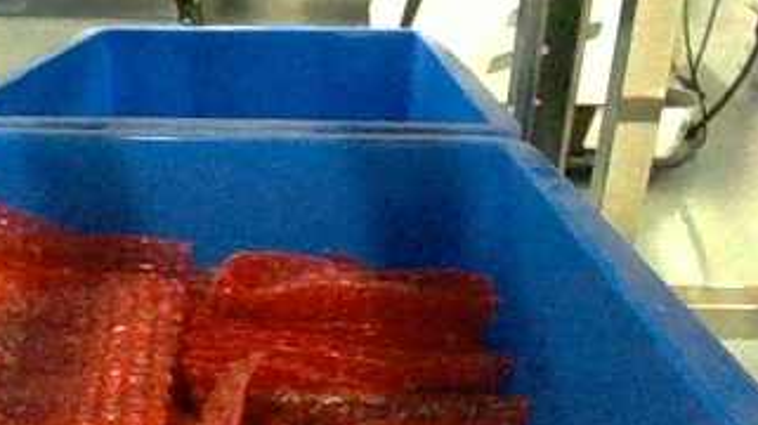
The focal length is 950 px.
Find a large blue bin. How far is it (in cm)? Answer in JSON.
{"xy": [194, 79], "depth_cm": 97.1}
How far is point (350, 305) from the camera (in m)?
0.44
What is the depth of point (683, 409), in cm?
24.9
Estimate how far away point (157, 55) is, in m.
0.96
